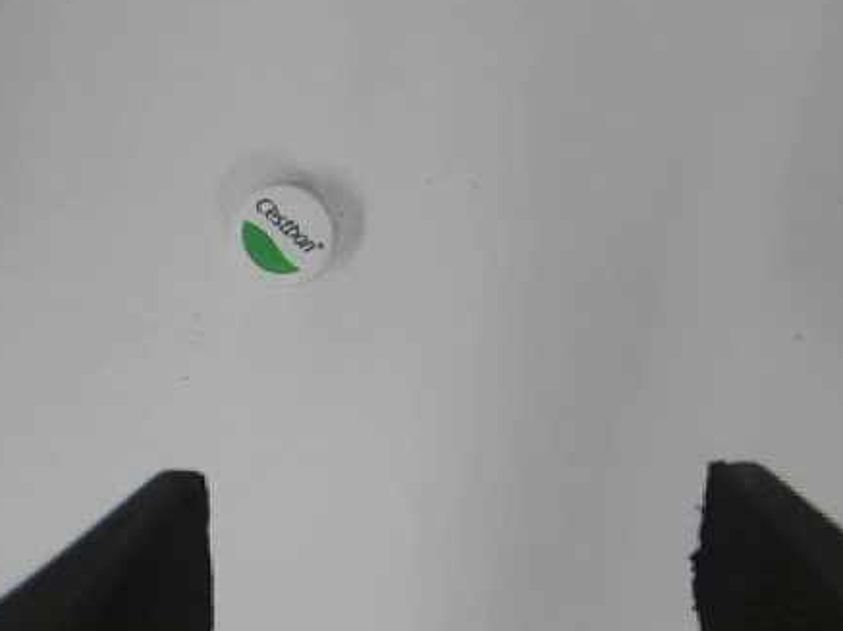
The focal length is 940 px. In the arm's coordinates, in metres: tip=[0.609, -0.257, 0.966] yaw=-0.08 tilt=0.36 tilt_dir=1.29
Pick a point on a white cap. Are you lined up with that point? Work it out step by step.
White cap: pixel (280, 228)
Where the gripper would land: (409, 376)
Gap right in the picture ~ -0.039 m
Gap up in the picture ~ 0.046 m
Picture right, in the arm's axes = (cos(yaw), sin(yaw)) = (cos(-0.08), sin(-0.08)) = (0.997, -0.080)
Picture up, in the arm's axes = (-sin(yaw), cos(yaw)) = (0.080, 0.997)
Move = gap right * picture right + gap up * picture up = -0.039 * (0.997, -0.080) + 0.046 * (0.080, 0.997) = (-0.035, 0.049) m
New position = tip + move = (0.609, -0.257) + (-0.035, 0.049) = (0.574, -0.208) m
Length of the move = sqrt((-0.035)**2 + 0.049**2) = 0.060 m
Lined up (within 0.02 m)? 0.060 >= 0.02, so no
